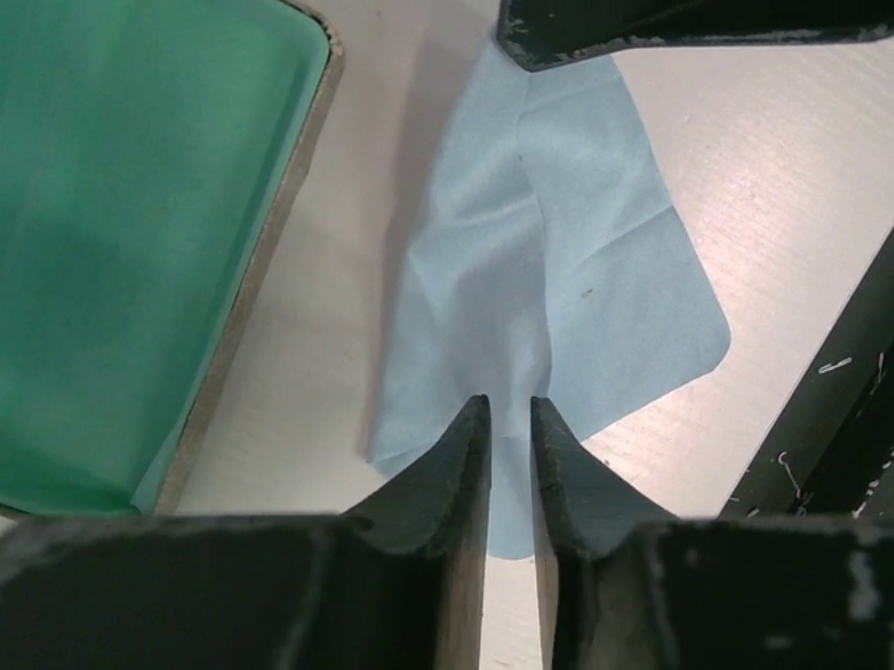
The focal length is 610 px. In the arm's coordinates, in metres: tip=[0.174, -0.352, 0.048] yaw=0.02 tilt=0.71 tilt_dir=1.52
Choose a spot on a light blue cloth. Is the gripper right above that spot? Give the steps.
Light blue cloth: at (559, 307)
Going straight down, the gripper lands at: (503, 378)
Gap right in the image ≈ 0.017 m
Gap up in the image ≈ 0.022 m
Image right, in the arm's axes = (cos(yaw), sin(yaw)) = (cos(0.02), sin(0.02)) = (1.000, 0.020)
Image up, in the arm's axes = (-sin(yaw), cos(yaw)) = (-0.020, 1.000)
Move = gap right × image right + gap up × image up = 0.017 × (1.000, 0.020) + 0.022 × (-0.020, 1.000) = (0.017, 0.022) m
Target = tip + move = (0.174, -0.352) + (0.017, 0.022) = (0.191, -0.330) m
Length of the move = √(0.017² + 0.022²) = 0.028 m
Lined up (within 0.02 m)? 0.028 ≥ 0.02, so no
